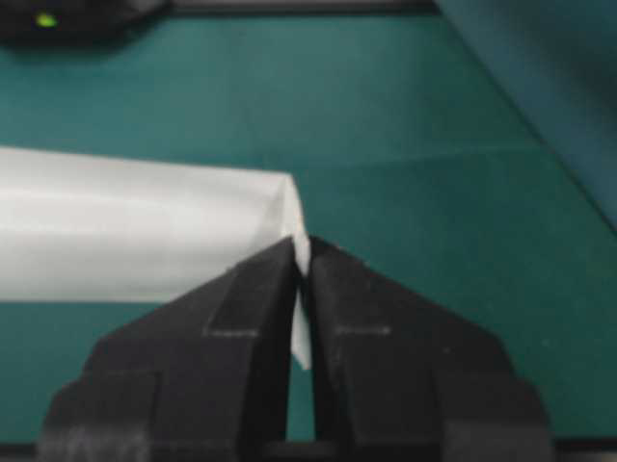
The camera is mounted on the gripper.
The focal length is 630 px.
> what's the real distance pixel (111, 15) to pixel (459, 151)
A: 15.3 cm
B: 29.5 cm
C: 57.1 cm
B
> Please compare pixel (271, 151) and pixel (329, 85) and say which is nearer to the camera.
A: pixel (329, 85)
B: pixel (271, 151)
B
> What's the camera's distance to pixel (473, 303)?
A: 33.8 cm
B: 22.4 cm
A
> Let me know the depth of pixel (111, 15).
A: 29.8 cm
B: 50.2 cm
B
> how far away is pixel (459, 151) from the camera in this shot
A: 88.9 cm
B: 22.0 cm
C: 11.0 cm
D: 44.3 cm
D
